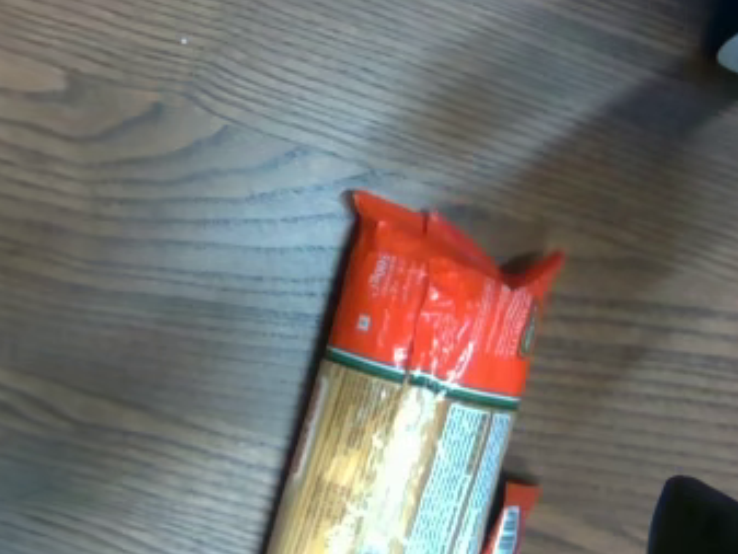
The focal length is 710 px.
1. Can you tell how far point [524, 215] is from the camera?
a) 45.9 cm
b) 32.6 cm
b
2. How far apart are point [524, 215] and point [699, 283] in real space, point to point?
a) 9.2 cm
b) 5.5 cm
c) 25.1 cm
d) 15.2 cm
a
3. I'm wondering how far point [160, 316] is from point [220, 241].
a) 3.9 cm
b) 7.9 cm
a
